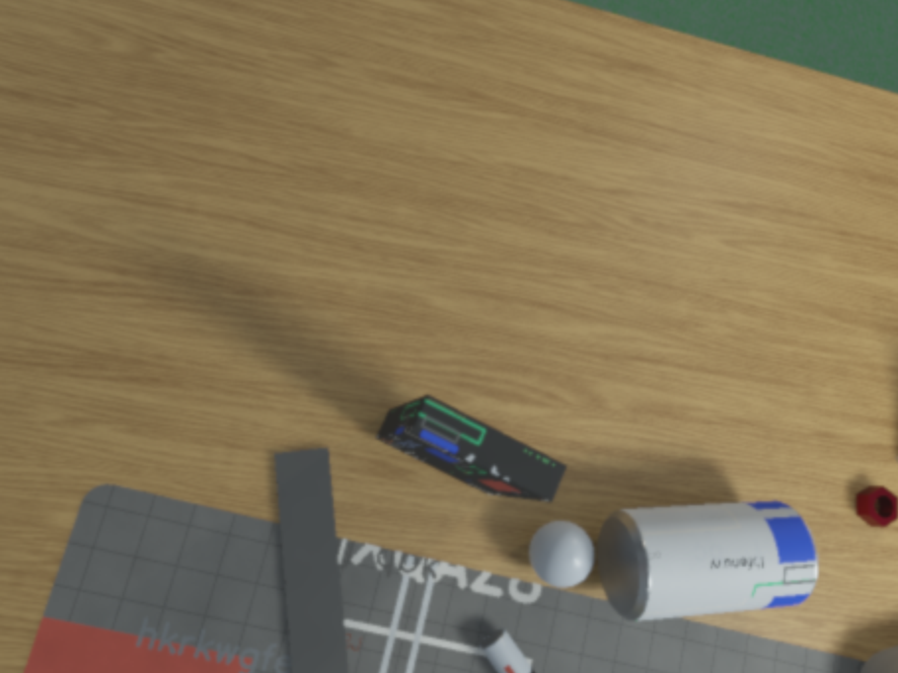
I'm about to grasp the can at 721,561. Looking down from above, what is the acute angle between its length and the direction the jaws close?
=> 1 degree
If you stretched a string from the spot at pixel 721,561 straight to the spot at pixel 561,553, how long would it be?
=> 9 cm
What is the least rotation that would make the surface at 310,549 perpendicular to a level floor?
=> 90 degrees
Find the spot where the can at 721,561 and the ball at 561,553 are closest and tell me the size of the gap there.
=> 1 cm
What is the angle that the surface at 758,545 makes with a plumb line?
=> 73 degrees
